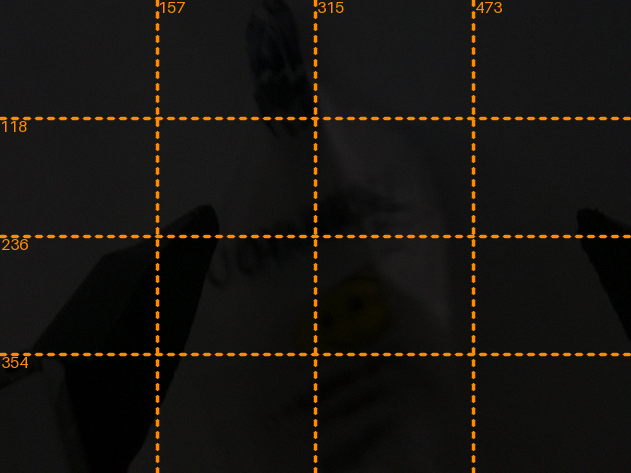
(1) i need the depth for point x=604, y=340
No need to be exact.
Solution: 0.40 metres.
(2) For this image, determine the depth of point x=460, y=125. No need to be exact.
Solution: 0.41 metres.
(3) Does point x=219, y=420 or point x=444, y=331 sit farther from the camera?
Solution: Point x=219, y=420.
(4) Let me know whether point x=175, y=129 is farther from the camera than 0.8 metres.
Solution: No.
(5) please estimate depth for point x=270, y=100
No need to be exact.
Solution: 0.43 metres.
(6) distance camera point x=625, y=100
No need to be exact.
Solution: 0.36 metres.
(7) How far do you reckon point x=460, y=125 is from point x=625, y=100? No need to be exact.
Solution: 0.15 metres.
